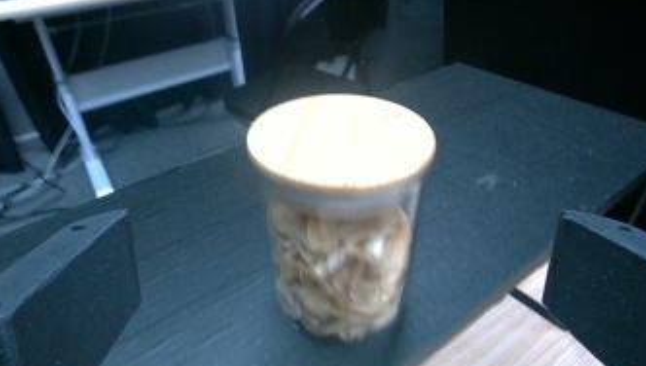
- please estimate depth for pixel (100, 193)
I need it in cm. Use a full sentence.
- The range from the camera to pixel (100, 193) is 160.0 centimeters.
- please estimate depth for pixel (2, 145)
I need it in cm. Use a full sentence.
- The range from the camera to pixel (2, 145) is 177.6 centimeters.
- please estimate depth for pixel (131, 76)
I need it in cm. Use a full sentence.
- The range from the camera to pixel (131, 76) is 177.2 centimeters.
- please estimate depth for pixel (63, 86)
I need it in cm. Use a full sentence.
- The range from the camera to pixel (63, 86) is 158.7 centimeters.
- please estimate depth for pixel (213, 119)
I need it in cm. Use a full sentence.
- The range from the camera to pixel (213, 119) is 214.9 centimeters.
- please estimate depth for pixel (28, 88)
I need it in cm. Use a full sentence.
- The range from the camera to pixel (28, 88) is 170.6 centimeters.
